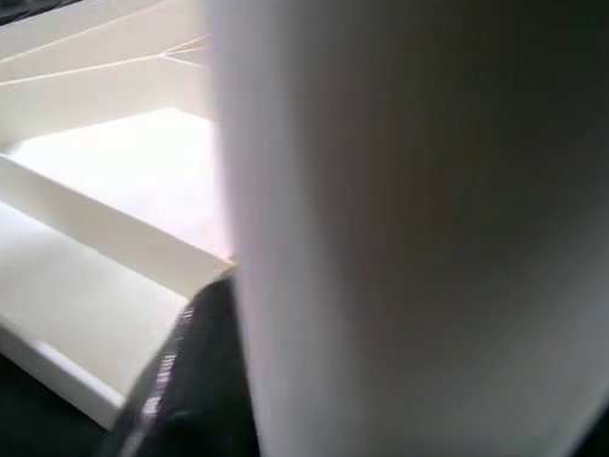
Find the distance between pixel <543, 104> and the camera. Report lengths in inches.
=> 2.5 inches.
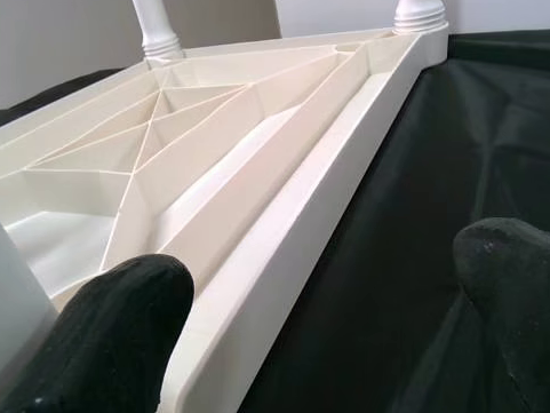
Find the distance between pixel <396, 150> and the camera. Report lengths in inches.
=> 12.3 inches.
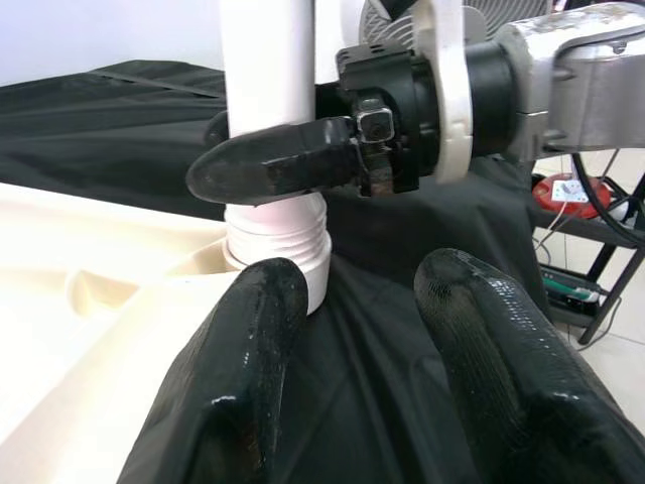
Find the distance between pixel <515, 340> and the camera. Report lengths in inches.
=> 2.4 inches.
